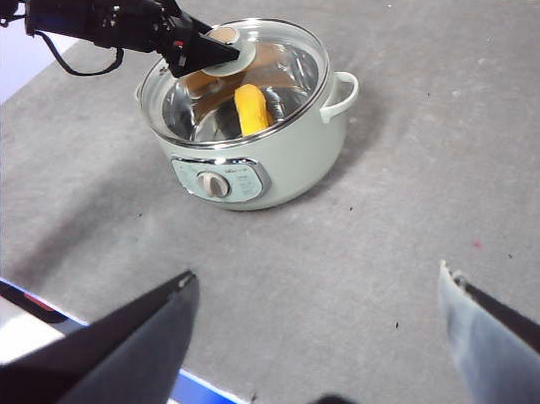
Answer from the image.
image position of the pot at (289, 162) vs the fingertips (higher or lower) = higher
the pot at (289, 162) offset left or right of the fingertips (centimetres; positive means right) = -4.3
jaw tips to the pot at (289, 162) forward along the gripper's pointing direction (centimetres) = 39.6
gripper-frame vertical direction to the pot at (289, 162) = down
